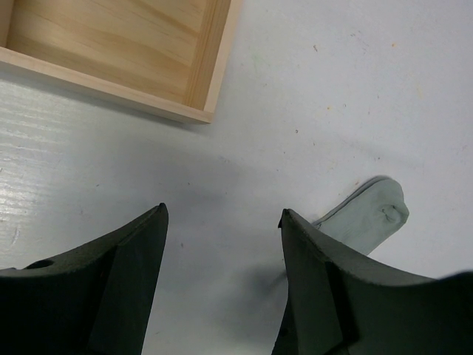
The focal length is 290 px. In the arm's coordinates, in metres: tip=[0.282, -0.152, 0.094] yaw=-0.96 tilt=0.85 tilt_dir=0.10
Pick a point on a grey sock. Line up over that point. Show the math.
Grey sock: pixel (368, 217)
Going straight down, the gripper lands at: (174, 185)
Gap right in the picture ≈ 0.218 m
Gap up in the picture ≈ -0.051 m
Picture right, in the arm's axes = (cos(yaw), sin(yaw)) = (cos(-0.96), sin(-0.96)) = (0.574, -0.819)
Picture up, in the arm's axes = (-sin(yaw), cos(yaw)) = (0.819, 0.574)
Move = gap right × picture right + gap up × picture up = 0.218 × (0.574, -0.819) + (-0.051) × (0.819, 0.574) = (0.083, -0.208) m
New position = tip + move = (0.282, -0.152) + (0.083, -0.208) = (0.365, -0.360) m
Distance to move = √(0.083² + (-0.208)²) = 0.224 m
Lined up to begin with (within 0.02 m)? 0.224 ≥ 0.02, so no
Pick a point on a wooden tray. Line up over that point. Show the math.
Wooden tray: pixel (150, 55)
Going straight down, the gripper lands at: (174, 185)
Gap right in the picture ≈ -0.017 m
Gap up in the picture ≈ 0.092 m
Picture right, in the arm's axes = (cos(yaw), sin(yaw)) = (cos(-0.96), sin(-0.96)) = (0.574, -0.819)
Picture up, in the arm's axes = (-sin(yaw), cos(yaw)) = (0.819, 0.574)
Move = gap right × picture right + gap up × picture up = -0.017 × (0.574, -0.819) + 0.092 × (0.819, 0.574) = (0.066, 0.067) m
New position = tip + move = (0.282, -0.152) + (0.066, 0.067) = (0.348, -0.085) m
Distance to move = √(0.066² + 0.067²) = 0.094 m
Lined up to begin with (within 0.02 m)? 0.094 ≥ 0.02, so no
